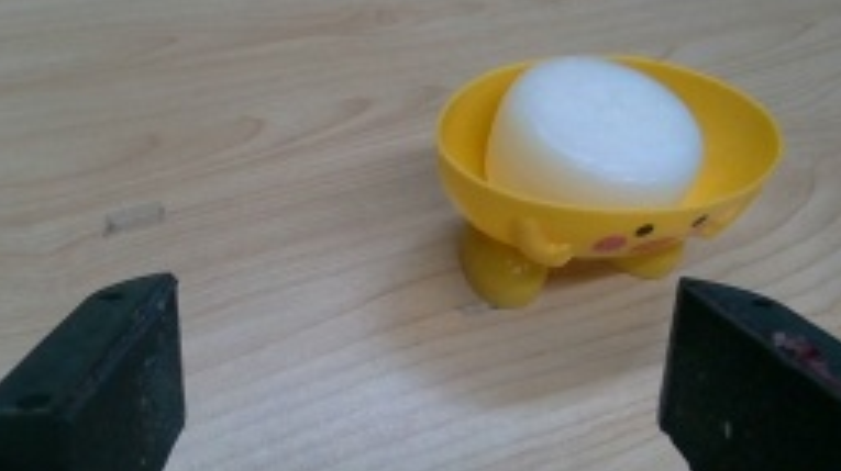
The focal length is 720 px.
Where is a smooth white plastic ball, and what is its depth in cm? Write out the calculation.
Pixel: (598, 136)
Opposite edges: (493, 131), (697, 131)
Span in the image = 697 − 493 = 204 px
True span ≈ 6.3 cm
Distance = focal length × true span ÷ span in the image = 720 × 6.3 ÷ 204 = 22.2 cm
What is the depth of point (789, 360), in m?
0.08
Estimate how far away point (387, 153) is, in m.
0.29
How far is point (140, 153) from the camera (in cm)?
27.2
